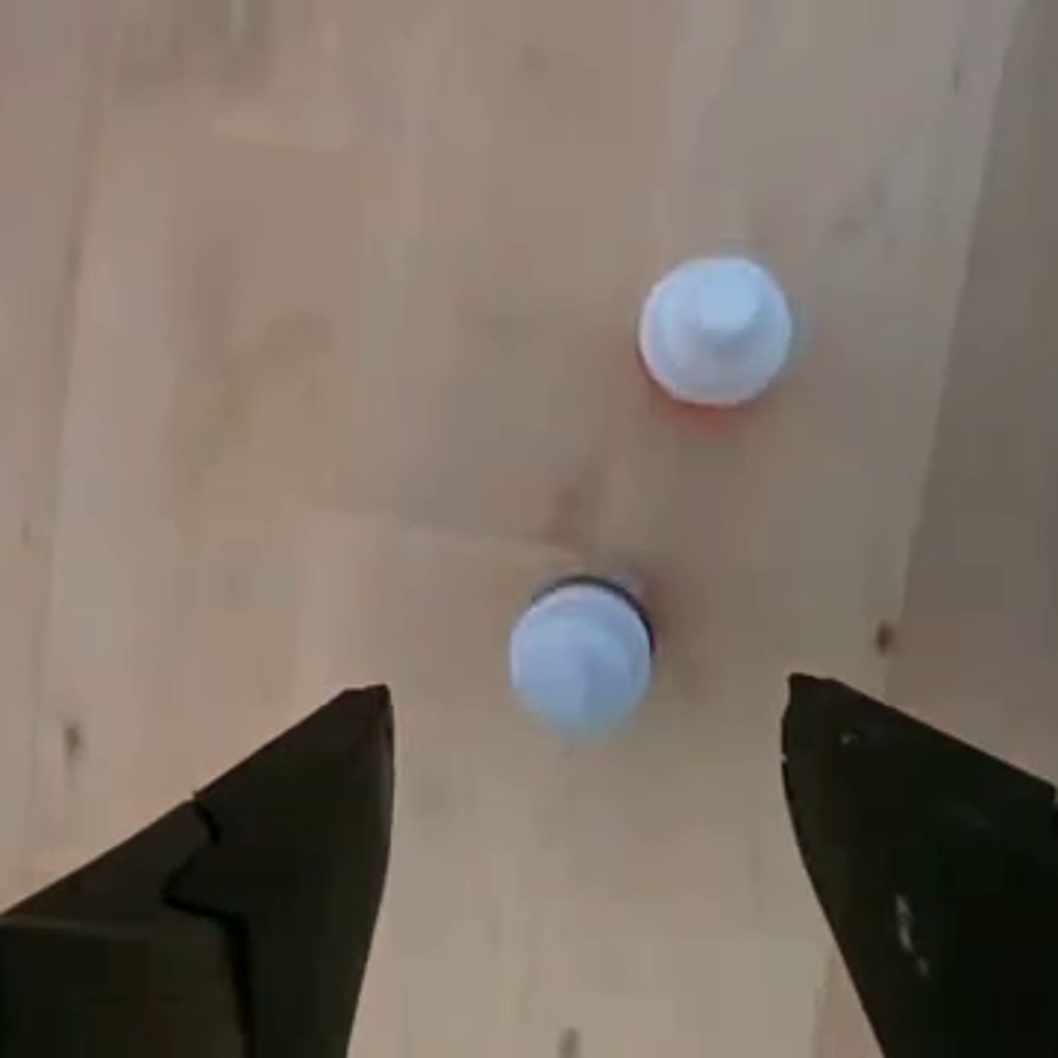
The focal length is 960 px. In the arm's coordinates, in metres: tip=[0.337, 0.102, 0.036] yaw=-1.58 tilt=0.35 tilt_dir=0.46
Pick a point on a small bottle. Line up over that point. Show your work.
Small bottle: at (715, 312)
Going straight down, the gripper lands at: (581, 704)
Gap right in the picture ≈ 0.016 m
Gap up in the picture ≈ 0.043 m
Picture right, in the arm's axes = (cos(yaw), sin(yaw)) = (cos(-1.58), sin(-1.58)) = (-0.009, -1.000)
Picture up, in the arm's axes = (-sin(yaw), cos(yaw)) = (1.000, -0.009)
Move = gap right × picture right + gap up × picture up = 0.016 × (-0.009, -1.000) + 0.043 × (1.000, -0.009) = (0.043, -0.016) m
New position = tip + move = (0.337, 0.102) + (0.043, -0.016) = (0.380, 0.086) m
Distance to move = √(0.043² + (-0.016)²) = 0.046 m
Lined up before moving (within 0.02 m)? 0.046 ≥ 0.02, so no
